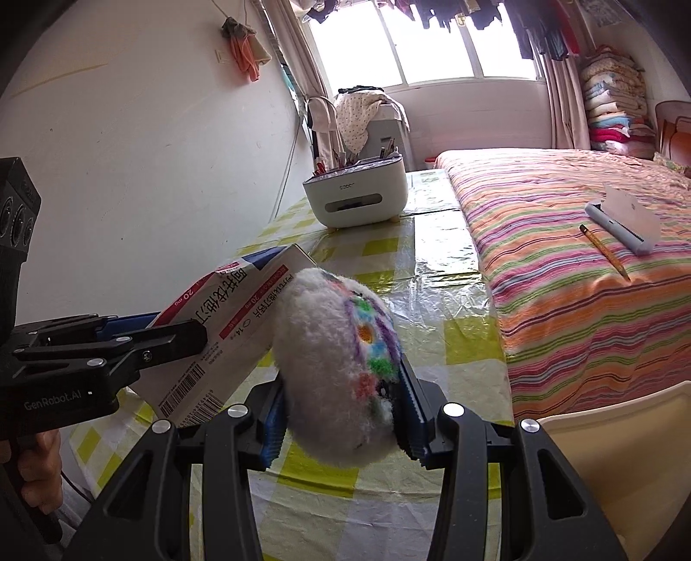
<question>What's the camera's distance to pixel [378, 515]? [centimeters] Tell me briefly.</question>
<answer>Approximately 11.7 cm.</answer>
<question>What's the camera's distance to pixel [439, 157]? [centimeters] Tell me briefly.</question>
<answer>Approximately 131.8 cm.</answer>
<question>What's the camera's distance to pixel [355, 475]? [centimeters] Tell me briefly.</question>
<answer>Approximately 14.5 cm.</answer>
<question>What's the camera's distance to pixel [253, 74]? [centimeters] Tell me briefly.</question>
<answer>Approximately 91.4 cm.</answer>
